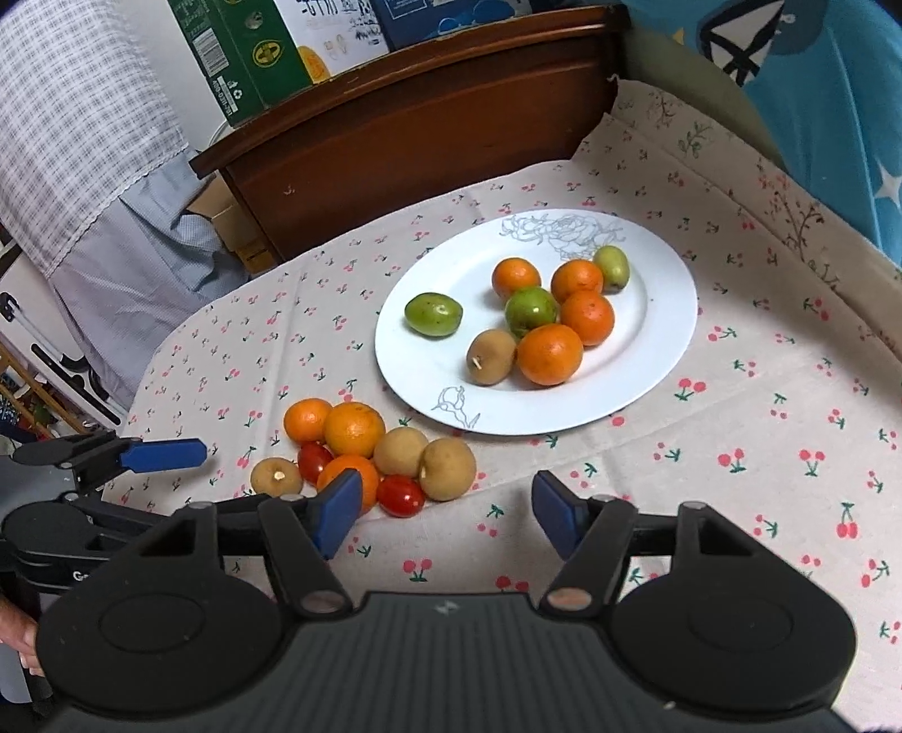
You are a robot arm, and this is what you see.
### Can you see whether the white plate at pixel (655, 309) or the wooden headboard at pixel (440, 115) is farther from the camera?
The wooden headboard.

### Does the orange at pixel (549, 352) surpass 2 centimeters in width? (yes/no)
Yes.

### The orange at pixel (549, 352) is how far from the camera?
Around 19.8 centimeters.

